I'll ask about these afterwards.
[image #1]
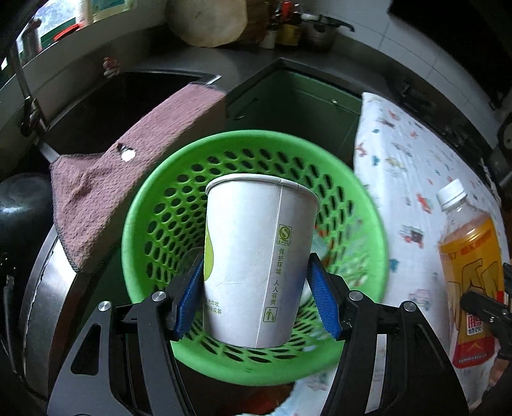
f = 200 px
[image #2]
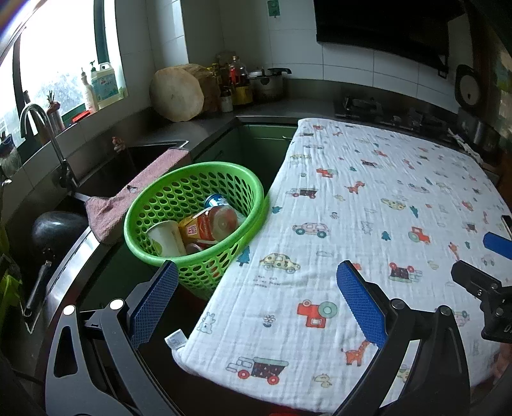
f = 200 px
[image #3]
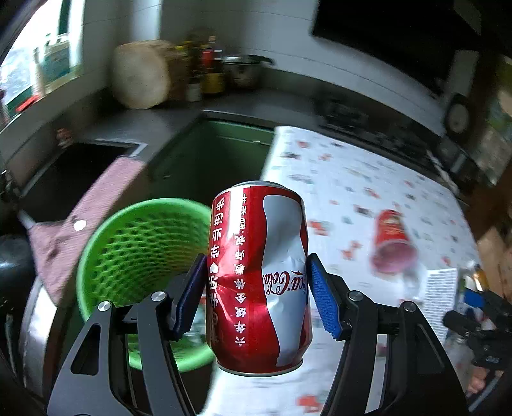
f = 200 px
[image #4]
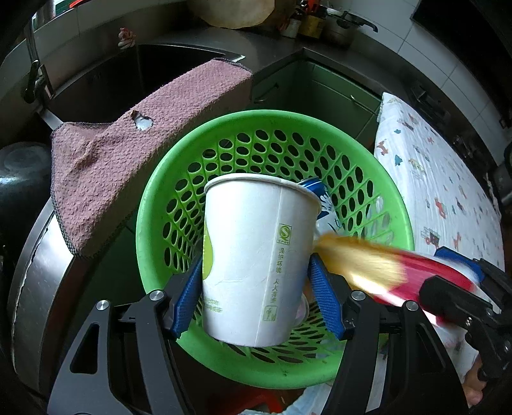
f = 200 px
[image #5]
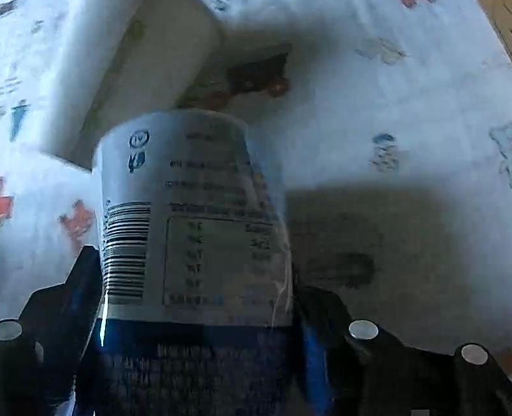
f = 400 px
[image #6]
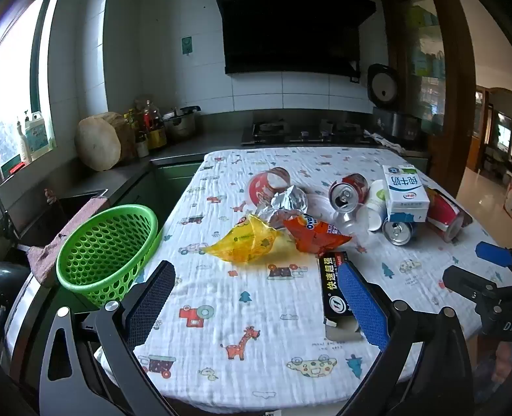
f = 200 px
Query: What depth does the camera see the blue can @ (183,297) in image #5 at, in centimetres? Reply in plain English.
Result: Roughly 8.7 centimeters from the viewpoint.
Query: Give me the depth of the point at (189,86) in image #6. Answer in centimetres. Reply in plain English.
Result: It's about 111.5 centimeters away.
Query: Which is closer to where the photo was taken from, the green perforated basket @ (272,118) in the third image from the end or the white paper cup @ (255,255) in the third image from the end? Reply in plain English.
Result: It's the white paper cup.
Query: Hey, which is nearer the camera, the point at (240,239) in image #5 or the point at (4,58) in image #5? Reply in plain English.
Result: The point at (240,239) in image #5 is nearer the lens.
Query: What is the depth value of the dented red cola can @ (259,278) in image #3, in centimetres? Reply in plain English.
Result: Close to 9.1 centimeters.
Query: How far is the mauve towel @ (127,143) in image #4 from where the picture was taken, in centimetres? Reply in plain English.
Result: It's roughly 18.6 centimeters from the lens.
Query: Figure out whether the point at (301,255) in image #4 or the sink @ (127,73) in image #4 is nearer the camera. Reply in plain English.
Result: The point at (301,255) in image #4 is closer to the camera.
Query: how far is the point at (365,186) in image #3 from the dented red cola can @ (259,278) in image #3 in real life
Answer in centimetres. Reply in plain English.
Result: Around 45.6 centimeters.
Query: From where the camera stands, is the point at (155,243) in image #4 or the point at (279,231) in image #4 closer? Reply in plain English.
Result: Pretty sure it's the point at (279,231) in image #4.
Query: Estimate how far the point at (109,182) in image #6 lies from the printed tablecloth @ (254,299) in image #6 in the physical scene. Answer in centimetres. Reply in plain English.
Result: approx 77.5 centimeters
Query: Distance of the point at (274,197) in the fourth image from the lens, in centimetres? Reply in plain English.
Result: It's about 9.2 centimeters away.
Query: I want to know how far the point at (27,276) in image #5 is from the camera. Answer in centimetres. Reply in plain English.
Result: Close to 18.7 centimeters.
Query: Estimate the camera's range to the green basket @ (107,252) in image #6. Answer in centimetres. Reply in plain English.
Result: The depth is 43.5 centimeters.
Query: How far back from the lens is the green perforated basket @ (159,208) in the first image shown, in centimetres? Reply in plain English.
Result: Roughly 20.1 centimeters.
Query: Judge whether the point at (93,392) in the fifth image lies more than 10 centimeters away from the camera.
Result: No
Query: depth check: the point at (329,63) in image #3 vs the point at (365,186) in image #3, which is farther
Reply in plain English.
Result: The point at (329,63) in image #3, it's more distant.
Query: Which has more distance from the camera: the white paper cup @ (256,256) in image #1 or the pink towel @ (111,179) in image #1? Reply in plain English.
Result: That's the pink towel.
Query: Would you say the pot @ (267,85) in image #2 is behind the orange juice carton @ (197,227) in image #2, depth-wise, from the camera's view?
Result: Yes
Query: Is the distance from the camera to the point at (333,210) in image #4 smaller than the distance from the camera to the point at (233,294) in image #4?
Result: No
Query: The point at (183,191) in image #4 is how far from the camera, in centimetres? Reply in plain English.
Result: 18.3 centimeters, roughly.
